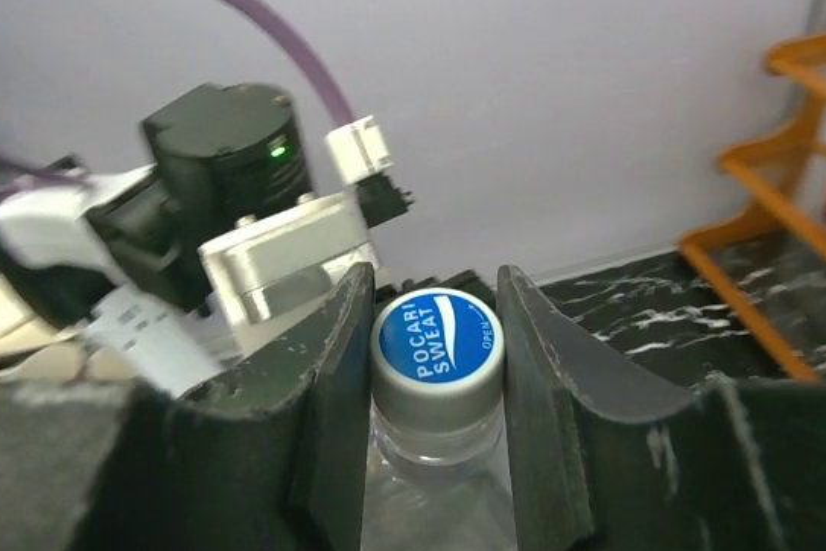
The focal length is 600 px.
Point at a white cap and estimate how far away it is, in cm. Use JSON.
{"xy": [437, 338], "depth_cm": 12.4}
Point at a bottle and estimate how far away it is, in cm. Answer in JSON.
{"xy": [437, 471], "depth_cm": 13.1}
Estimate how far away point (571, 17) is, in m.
0.705
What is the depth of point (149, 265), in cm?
28.6
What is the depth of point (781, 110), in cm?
85.4
